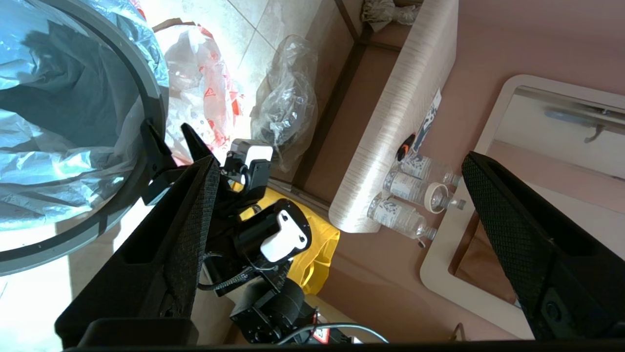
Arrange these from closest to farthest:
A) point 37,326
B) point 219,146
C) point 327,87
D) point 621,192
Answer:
point 219,146 < point 37,326 < point 621,192 < point 327,87

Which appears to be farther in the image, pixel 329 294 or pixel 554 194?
pixel 329 294

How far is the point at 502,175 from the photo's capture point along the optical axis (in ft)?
0.354

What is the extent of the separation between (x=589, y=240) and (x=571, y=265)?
0.037 feet

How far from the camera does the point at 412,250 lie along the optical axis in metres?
1.038

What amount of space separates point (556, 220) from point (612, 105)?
1133 millimetres

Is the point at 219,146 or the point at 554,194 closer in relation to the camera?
the point at 219,146

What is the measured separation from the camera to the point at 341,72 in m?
1.218

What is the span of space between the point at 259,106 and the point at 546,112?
2.849 feet

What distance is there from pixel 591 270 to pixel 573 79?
116.2 cm

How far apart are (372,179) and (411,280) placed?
443 mm

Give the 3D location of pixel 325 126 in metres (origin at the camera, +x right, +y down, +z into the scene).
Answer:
(0.056, -0.223, 1.233)

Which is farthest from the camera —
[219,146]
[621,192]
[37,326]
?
[621,192]

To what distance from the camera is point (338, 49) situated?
113.7 cm

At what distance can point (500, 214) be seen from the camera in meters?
0.101

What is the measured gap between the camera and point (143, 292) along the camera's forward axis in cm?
7.2

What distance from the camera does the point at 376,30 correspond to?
1188mm

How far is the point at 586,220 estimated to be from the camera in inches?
34.62

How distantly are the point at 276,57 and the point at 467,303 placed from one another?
2.983 ft

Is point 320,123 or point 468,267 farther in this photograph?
point 320,123

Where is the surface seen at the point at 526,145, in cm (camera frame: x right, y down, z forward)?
(66.4, -12.0, 96.8)

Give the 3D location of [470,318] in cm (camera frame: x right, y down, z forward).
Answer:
(47.9, 40.4, 95.0)

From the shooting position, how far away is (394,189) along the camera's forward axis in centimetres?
87.4
